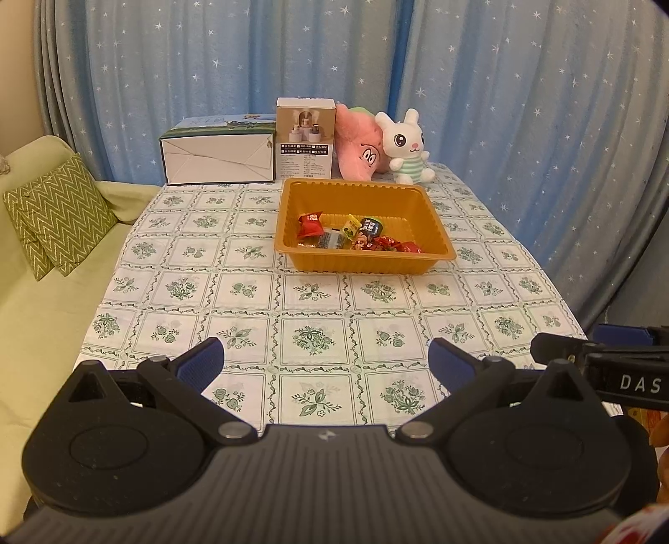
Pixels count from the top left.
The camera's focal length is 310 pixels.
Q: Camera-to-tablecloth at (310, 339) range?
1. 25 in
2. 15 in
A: 2
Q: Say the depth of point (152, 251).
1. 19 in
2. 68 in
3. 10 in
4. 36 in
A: 1
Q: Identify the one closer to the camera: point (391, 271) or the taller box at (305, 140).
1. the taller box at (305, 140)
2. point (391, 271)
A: 2
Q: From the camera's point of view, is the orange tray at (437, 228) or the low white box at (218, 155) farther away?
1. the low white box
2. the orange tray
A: 1
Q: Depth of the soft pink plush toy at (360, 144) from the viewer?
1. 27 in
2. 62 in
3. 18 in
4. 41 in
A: 1
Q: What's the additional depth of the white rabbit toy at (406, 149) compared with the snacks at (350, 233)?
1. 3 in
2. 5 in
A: 2
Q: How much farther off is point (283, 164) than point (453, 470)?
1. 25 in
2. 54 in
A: 1
